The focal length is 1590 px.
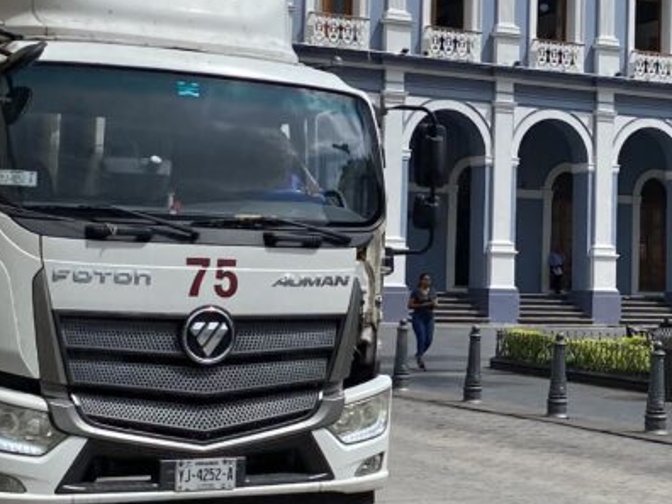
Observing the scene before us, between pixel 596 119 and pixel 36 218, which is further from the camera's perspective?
pixel 596 119

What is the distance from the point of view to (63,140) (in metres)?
7.37

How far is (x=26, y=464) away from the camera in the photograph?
7.09 metres

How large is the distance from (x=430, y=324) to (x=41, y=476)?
16.9 meters

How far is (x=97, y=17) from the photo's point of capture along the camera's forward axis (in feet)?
25.9

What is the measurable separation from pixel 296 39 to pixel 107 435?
1016 inches

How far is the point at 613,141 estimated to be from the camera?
36.6 meters

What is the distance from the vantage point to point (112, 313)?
715 centimetres

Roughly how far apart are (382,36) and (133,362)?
27.7 metres

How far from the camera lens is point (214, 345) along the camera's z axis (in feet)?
23.8

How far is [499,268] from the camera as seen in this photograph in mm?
35121

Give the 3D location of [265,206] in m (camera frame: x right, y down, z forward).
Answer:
(-0.33, -0.22, 7.59)

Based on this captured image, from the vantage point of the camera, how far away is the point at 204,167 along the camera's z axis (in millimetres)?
7530

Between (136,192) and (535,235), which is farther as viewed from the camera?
(535,235)

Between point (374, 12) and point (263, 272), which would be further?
point (374, 12)

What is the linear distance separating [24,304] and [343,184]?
1.68 metres

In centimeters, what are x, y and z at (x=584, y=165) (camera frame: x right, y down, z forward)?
(578, -200, 3650)

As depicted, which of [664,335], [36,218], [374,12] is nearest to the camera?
[36,218]

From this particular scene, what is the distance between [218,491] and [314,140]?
176 cm

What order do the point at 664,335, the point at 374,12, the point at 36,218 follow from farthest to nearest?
the point at 374,12
the point at 664,335
the point at 36,218

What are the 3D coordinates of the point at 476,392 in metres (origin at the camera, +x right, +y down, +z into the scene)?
(1.68, 1.68, 19.05)

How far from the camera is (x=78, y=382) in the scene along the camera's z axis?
281 inches

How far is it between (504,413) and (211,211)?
10.9 meters
